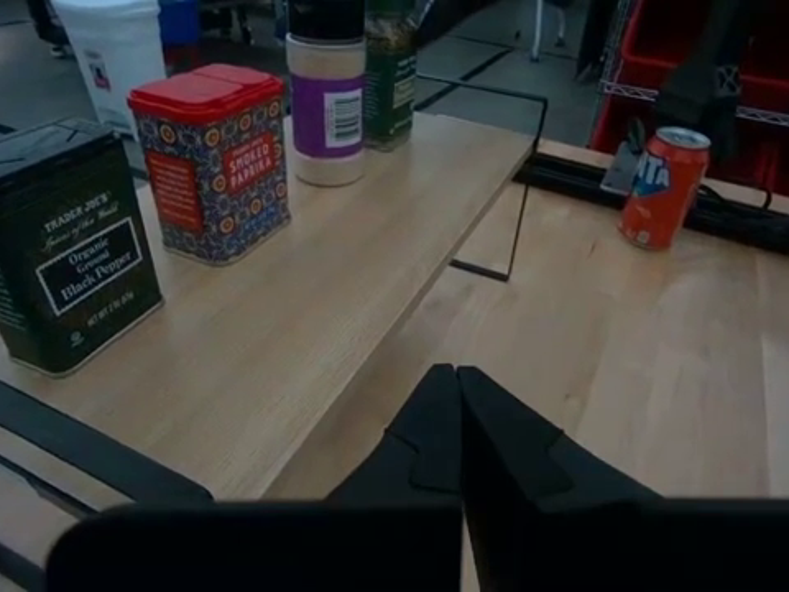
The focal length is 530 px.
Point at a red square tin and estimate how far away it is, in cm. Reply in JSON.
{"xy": [207, 112], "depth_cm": 22.8}
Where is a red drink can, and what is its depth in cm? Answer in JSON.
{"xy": [673, 165], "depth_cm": 54.7}
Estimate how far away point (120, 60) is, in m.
2.480
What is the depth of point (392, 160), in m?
0.396
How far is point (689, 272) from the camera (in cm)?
58.6
